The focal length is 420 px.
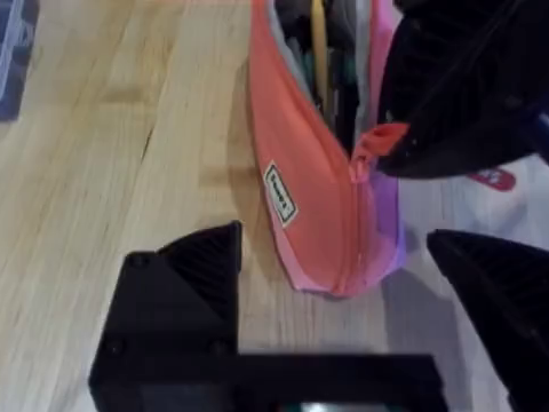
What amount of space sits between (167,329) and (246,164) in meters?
0.197

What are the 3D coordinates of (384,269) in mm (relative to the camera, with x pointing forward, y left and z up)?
(247, -64, -37)

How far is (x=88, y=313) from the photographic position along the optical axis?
0.257 meters

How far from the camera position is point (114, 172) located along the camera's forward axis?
300 mm

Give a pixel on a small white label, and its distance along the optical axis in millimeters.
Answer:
(279, 193), 254 millimeters

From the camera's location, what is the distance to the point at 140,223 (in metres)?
0.285

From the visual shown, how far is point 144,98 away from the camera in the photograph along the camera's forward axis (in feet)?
1.079

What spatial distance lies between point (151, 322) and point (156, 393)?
1.01 inches

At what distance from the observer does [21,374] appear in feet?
0.786

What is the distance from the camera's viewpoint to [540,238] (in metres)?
0.299

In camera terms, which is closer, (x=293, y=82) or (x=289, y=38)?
(x=293, y=82)

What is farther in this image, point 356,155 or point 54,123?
point 54,123

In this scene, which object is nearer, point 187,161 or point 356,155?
point 356,155

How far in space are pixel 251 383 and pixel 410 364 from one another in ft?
0.132

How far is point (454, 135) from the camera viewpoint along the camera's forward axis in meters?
0.152

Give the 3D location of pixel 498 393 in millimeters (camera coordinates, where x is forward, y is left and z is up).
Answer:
(255, -131, -110)

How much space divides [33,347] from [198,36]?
0.898ft

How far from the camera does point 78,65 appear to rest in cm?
33.9

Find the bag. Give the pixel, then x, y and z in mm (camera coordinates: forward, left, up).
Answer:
[320, 172], at (209, -23, 17)
